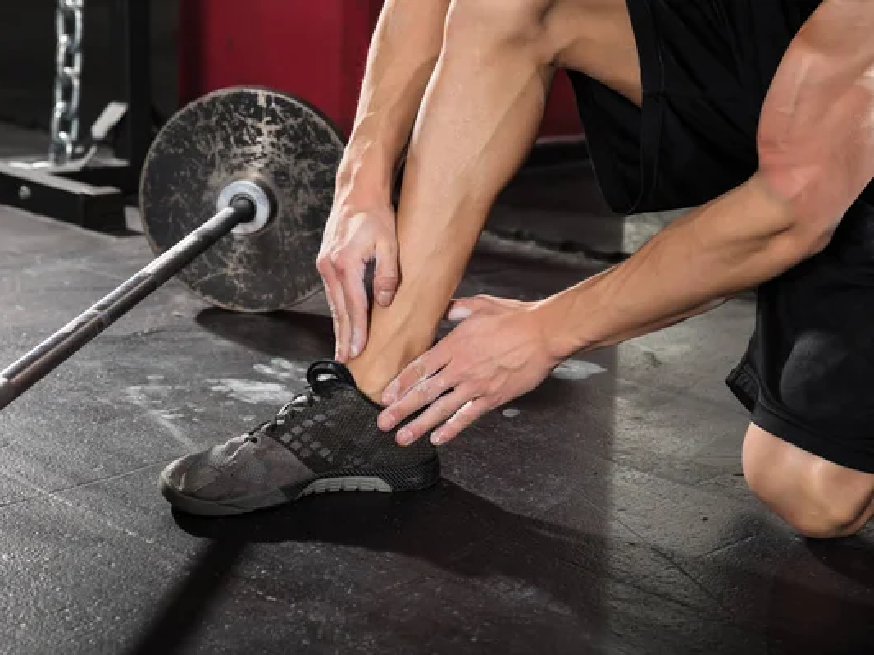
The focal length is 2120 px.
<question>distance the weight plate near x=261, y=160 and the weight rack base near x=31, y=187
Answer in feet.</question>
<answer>About 3.7 feet apart.</answer>
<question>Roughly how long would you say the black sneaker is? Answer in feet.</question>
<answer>1.1 feet.</answer>
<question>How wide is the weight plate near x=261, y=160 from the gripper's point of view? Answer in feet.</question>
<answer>1.2 feet or so.</answer>
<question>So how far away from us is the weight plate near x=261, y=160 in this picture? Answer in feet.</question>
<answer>11.4 feet.</answer>
